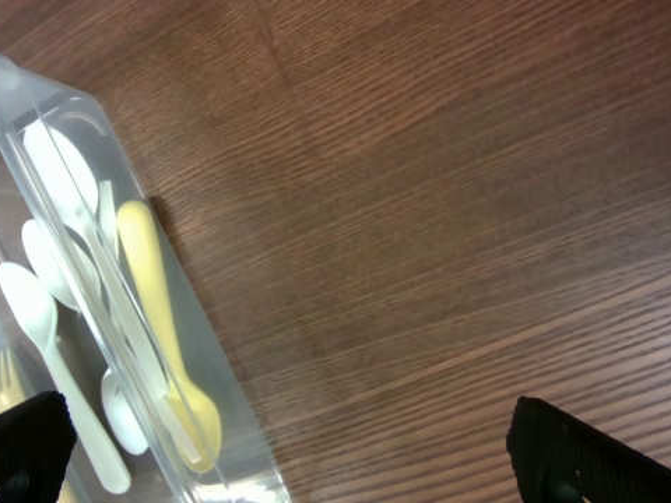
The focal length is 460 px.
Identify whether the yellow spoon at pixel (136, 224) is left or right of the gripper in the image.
left

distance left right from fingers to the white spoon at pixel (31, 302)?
left: 15 centimeters

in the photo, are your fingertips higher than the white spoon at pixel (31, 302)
no

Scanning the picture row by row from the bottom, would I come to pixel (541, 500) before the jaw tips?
yes

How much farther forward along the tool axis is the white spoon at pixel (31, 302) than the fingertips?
16 centimeters

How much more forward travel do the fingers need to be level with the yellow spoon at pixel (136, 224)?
16 centimeters

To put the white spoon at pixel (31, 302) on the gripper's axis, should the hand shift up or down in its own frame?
down

